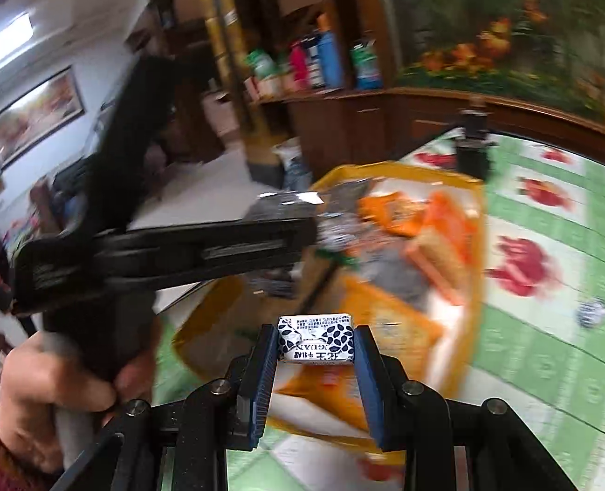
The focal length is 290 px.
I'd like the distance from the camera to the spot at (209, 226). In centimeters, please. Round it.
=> 10 cm
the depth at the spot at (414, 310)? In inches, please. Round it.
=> 7 in
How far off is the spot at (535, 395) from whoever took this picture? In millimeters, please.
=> 126 mm
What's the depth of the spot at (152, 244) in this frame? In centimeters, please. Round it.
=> 9 cm
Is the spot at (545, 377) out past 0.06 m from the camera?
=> yes
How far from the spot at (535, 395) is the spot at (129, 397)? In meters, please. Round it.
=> 0.25 m
